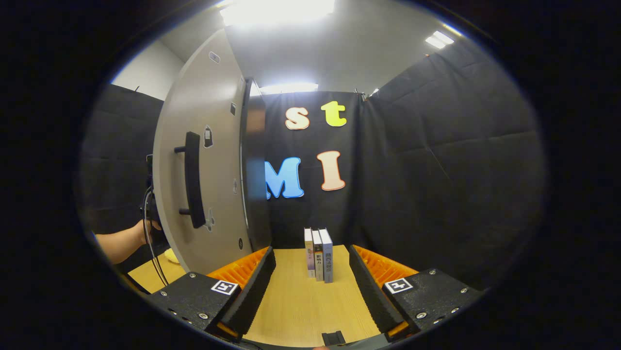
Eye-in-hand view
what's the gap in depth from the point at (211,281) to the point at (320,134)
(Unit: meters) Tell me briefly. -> That's about 1.066 m.
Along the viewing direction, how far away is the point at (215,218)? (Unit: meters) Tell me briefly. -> The point at (215,218) sits about 0.284 m away.
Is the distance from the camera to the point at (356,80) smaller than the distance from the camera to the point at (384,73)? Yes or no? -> No
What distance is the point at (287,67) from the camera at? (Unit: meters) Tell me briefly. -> Roughly 1.884 m.
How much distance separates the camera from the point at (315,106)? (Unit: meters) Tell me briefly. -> 1.185 m or so.
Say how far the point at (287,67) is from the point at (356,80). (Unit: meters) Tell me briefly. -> Best guess: 1.210 m.
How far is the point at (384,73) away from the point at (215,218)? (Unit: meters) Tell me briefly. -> They're about 2.966 m apart.
